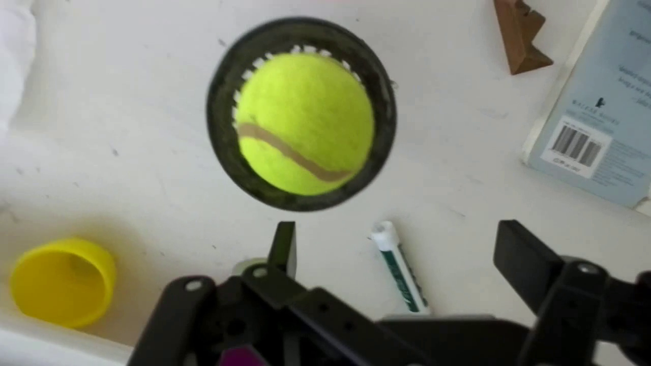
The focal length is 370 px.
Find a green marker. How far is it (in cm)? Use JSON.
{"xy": [402, 272], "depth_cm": 31.3}
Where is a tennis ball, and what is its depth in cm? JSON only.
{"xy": [304, 122], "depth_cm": 14.7}
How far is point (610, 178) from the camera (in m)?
0.307
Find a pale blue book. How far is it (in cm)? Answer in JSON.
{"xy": [597, 116], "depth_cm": 28.9}
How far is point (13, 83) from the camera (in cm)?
23.9
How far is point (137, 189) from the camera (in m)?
0.269
